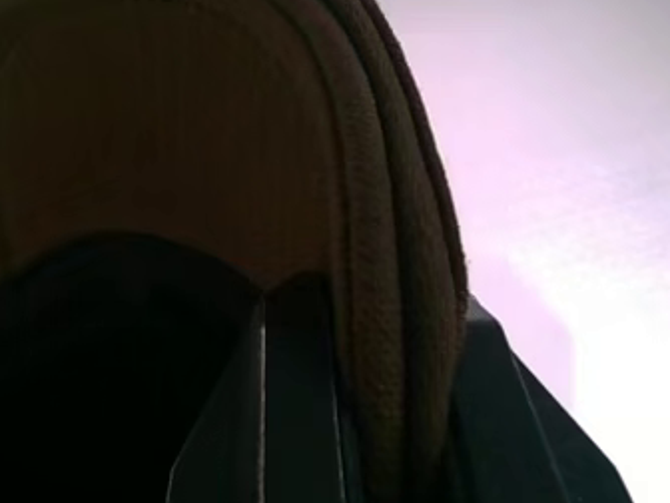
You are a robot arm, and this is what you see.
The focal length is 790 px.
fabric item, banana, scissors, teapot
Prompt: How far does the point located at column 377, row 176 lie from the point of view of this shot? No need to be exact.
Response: about 3 inches

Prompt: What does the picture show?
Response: A dark, close-up view of a brown fabric item with a layered, curved edge by dark gripper parts, against a bright pinkish-white background.

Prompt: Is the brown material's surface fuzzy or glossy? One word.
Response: Fuzzy

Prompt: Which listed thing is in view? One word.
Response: Fabric

